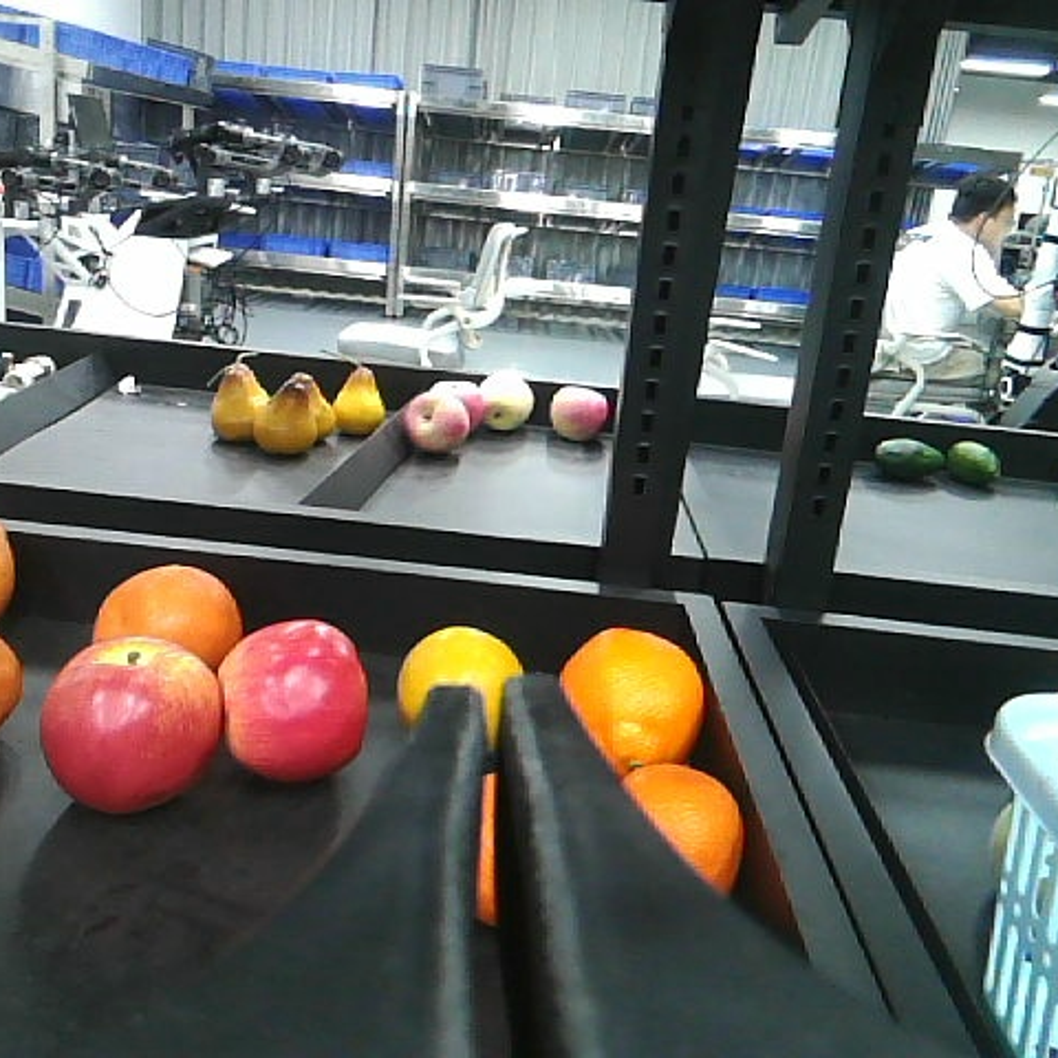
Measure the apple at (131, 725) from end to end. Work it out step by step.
Actual size ≈ 9.3 cm
Endpoints: (131, 638), (131, 812)
Size in pixels = 812 - 638 = 174 px
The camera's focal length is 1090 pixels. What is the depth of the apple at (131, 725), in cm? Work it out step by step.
Distance from the camera = focal length · actual size / size in pixels = 1090 · 9.3 / 174 = 58.3 cm
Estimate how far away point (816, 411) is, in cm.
79.0
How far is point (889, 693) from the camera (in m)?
0.810
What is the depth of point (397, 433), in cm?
137.0
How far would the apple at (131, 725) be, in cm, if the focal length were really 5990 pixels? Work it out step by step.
Distance from the camera = focal length · actual size / size in pixels = 5990 · 9.3 / 174 = 320.2 cm
